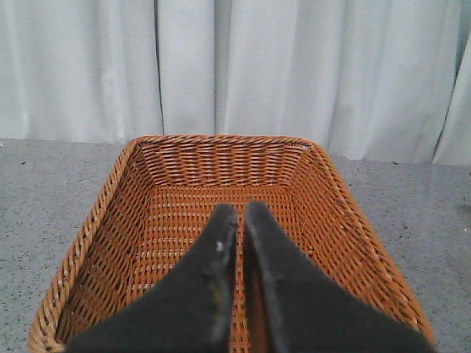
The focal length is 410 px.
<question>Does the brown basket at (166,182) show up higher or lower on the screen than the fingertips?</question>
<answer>In the picture, the brown basket at (166,182) appears higher than the fingertips.</answer>
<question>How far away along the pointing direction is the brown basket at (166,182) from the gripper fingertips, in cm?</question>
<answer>Along the tool axis, the brown basket at (166,182) sits beyond the tool tip by 37.3 centimeters.</answer>
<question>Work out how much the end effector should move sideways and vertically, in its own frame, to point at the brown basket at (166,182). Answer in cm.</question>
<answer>To line the gripper up with the brown basket at (166,182) in its own frame, it should move 8.6 centimeters left and 16.9 centimeters down.</answer>
